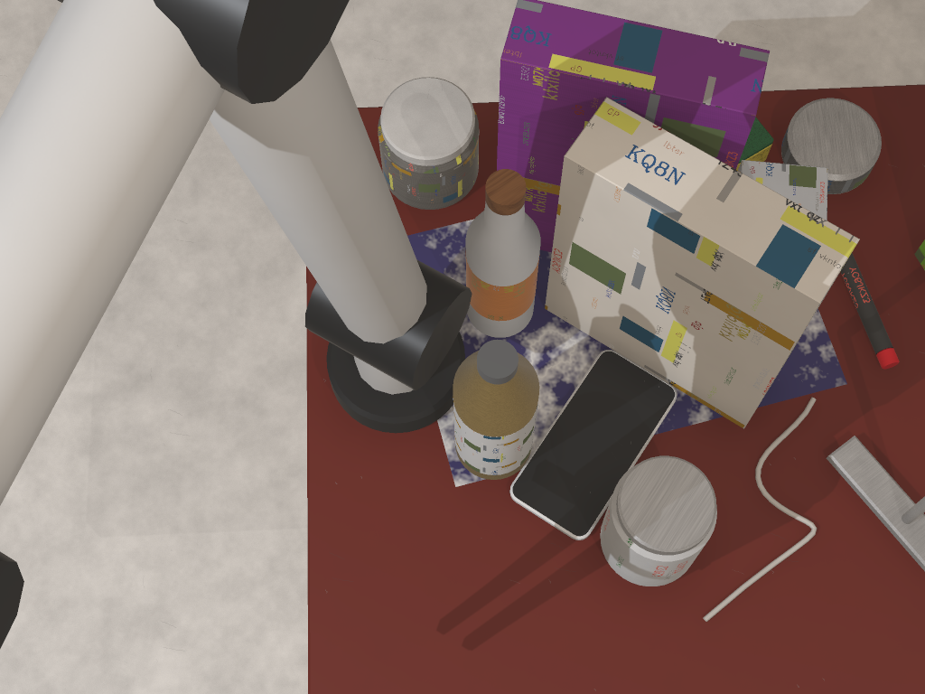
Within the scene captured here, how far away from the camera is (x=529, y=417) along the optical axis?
1071 millimetres

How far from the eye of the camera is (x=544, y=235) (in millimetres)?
1240

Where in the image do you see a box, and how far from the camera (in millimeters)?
(686, 261), 1010 millimeters

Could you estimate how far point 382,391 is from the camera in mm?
1187

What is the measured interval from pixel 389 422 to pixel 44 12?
4.482 ft

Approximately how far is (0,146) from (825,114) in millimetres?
912

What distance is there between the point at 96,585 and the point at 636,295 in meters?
1.096

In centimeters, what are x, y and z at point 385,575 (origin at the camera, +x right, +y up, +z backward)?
(-6.4, -18.9, -116.7)

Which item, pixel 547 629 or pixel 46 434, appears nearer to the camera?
pixel 547 629

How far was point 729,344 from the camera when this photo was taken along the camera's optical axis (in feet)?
3.556

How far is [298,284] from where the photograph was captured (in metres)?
2.077

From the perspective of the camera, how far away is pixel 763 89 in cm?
218.9

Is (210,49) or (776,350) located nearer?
(210,49)

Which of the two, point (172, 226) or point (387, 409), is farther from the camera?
point (172, 226)

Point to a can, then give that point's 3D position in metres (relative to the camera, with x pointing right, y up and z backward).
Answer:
(834, 142), at (0.336, 0.185, -1.268)

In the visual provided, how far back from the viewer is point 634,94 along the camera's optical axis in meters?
0.991

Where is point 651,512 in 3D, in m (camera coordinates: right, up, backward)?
(0.142, -0.125, -1.058)

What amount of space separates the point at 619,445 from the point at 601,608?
138 mm

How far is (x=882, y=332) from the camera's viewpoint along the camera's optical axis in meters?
1.224
